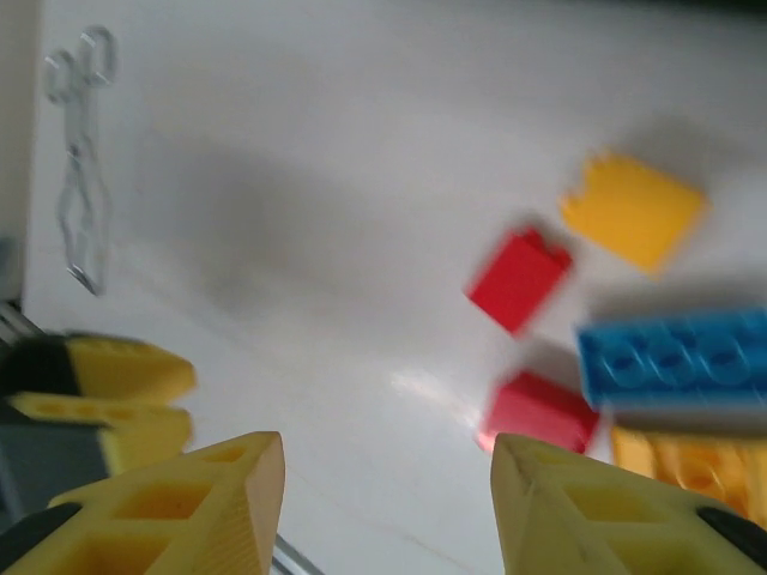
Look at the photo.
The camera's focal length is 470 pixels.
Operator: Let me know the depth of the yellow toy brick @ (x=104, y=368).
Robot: Looks like 24.3 cm.
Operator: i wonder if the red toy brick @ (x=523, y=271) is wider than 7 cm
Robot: no
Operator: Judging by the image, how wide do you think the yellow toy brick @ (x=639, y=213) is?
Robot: Approximately 3.9 cm.
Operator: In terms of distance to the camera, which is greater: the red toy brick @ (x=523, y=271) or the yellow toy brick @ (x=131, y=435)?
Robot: It would be the red toy brick.
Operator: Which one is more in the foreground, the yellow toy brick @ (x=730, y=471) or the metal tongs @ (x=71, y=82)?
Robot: Pretty sure it's the yellow toy brick.
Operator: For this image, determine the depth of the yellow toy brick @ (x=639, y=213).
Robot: 16.8 cm from the camera.
